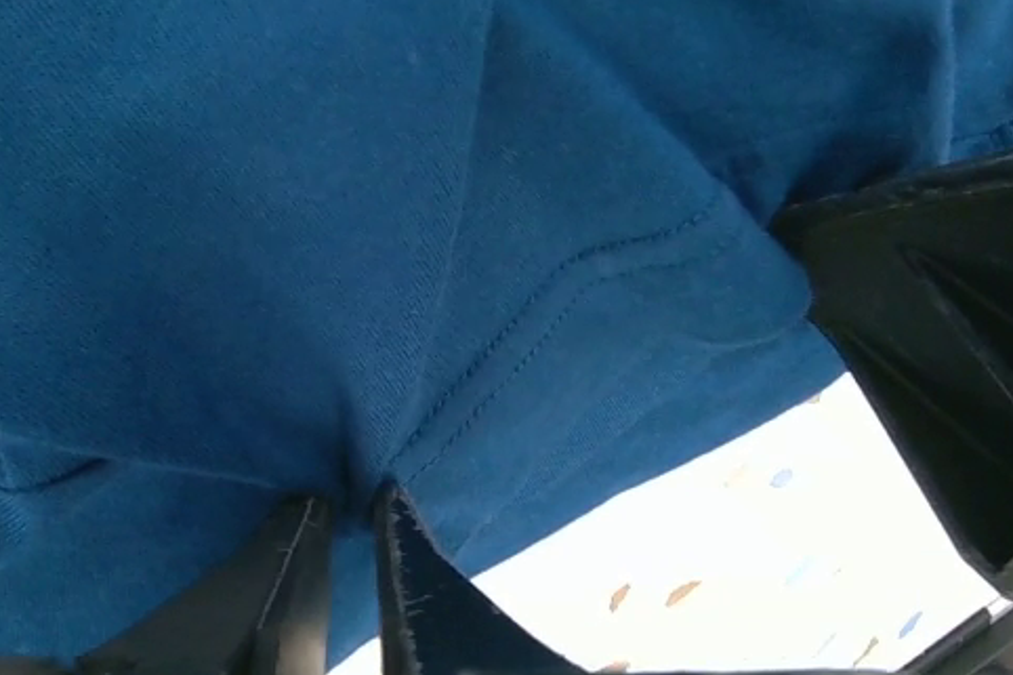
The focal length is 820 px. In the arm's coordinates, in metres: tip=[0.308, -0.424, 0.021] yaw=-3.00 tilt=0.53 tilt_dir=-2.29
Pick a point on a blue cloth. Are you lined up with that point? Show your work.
Blue cloth: pixel (230, 175)
Going straight down, the gripper lands at: (350, 495)
Error right in the image ≈ -0.018 m
Error up in the image ≈ 0.063 m
Image right, in the arm's axes = (cos(yaw), sin(yaw)) = (cos(-3.00), sin(-3.00)) = (-0.990, -0.141)
Image up, in the arm's axes = (-sin(yaw), cos(yaw)) = (0.141, -0.990)
Move = error right * image right + error up * image up = -0.018 * (-0.990, -0.141) + 0.063 * (0.141, -0.990) = (0.027, -0.060) m
Target = tip + move = (0.308, -0.424) + (0.027, -0.060) = (0.335, -0.484) m
Length of the move = sqrt(0.027^2 + (-0.060)^2) = 0.066 m
Lined up (within 0.02 m)? 0.066 >= 0.02, so no
